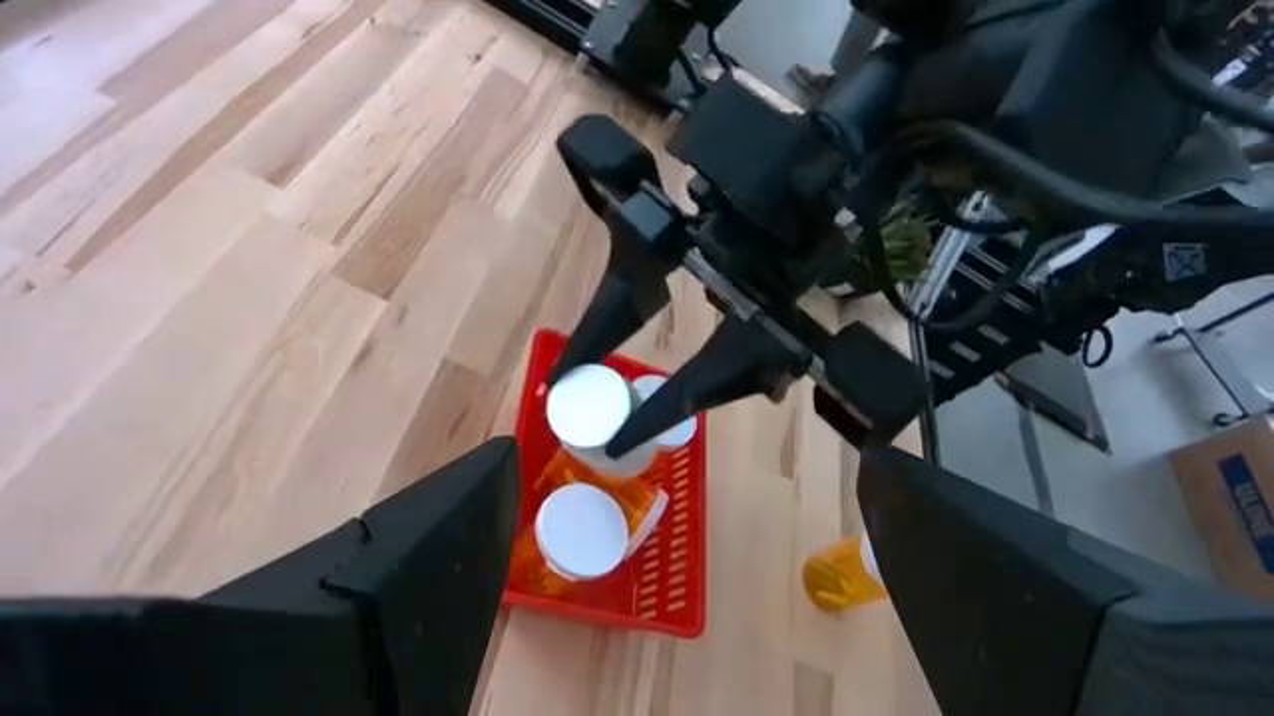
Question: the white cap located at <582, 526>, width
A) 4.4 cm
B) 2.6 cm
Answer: A)

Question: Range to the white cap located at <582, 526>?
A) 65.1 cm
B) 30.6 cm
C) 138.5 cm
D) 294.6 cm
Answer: B)

